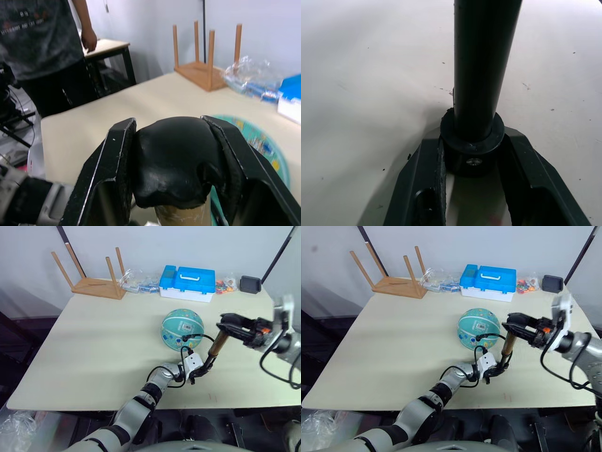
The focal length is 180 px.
Question: From the camera's point of view, is the person at pixel (x=47, y=52) more than 100 cm away? (yes/no)
Answer: No

Question: point (x=269, y=68) or the black handle at pixel (x=171, y=162) nearer to camera
Answer: The black handle at pixel (x=171, y=162)

Question: Which is more close to camera, point (x=252, y=67) or point (x=37, y=20)?
Answer: Point (x=252, y=67)

Question: distance camera point (x=239, y=69)
Answer: Roughly 66 cm

Question: Which one's nearer, point (x=40, y=199) or point (x=247, y=157)?
Answer: Point (x=247, y=157)

Question: How far away from the viewer does point (x=27, y=183) sit?
Answer: Roughly 25 cm

Question: Q: distance between point (x=40, y=199) and the black handle at pixel (x=171, y=162)?
Answer: Roughly 26 cm

